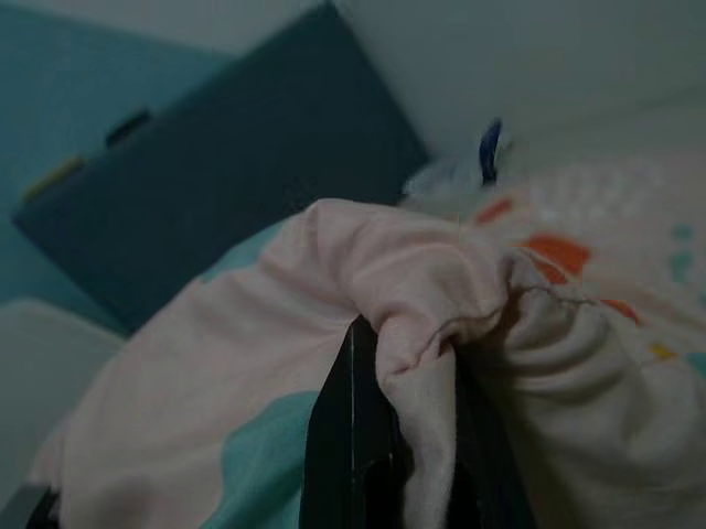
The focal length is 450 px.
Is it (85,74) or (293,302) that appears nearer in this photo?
(293,302)

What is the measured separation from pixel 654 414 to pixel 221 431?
0.337 ft

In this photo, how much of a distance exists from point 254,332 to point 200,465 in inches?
1.73

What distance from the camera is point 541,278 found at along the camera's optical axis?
91mm

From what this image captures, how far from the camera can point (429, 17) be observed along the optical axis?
956mm

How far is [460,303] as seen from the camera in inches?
3.27

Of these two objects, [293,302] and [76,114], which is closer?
[293,302]

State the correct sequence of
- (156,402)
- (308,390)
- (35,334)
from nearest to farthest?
(308,390), (156,402), (35,334)

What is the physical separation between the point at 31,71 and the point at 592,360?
3.682ft

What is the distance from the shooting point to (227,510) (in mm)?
88

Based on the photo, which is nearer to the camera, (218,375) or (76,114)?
(218,375)

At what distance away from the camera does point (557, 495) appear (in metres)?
0.09

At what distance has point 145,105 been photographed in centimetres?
97.4

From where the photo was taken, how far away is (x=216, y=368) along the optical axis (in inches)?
5.74

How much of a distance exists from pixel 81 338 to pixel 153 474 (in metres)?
0.91

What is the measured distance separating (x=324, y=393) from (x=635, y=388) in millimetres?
66

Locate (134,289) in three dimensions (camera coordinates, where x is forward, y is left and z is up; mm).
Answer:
(909, 449, -59)

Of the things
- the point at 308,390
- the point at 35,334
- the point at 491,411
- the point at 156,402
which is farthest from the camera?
the point at 35,334

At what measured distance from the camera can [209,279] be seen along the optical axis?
167 mm

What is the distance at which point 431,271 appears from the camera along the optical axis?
0.09 m

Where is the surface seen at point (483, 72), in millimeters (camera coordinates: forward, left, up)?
(966, -283, 410)

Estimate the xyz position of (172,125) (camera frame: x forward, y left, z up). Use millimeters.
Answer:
(921, 375, 281)

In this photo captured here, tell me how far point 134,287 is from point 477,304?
0.95 meters
